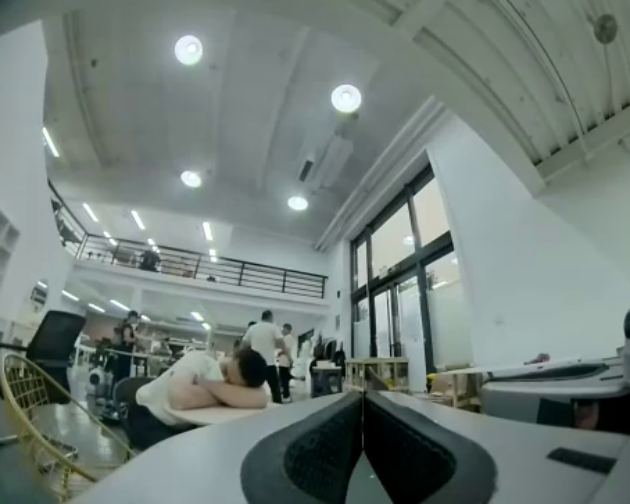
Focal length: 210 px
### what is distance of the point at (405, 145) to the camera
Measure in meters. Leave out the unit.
3.529

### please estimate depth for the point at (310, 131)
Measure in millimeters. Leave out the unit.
4115

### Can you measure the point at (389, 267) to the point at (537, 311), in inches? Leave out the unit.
117.9

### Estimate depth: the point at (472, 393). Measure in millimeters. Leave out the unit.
1289

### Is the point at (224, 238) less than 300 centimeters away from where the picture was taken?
no

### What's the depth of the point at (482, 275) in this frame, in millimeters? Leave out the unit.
1857

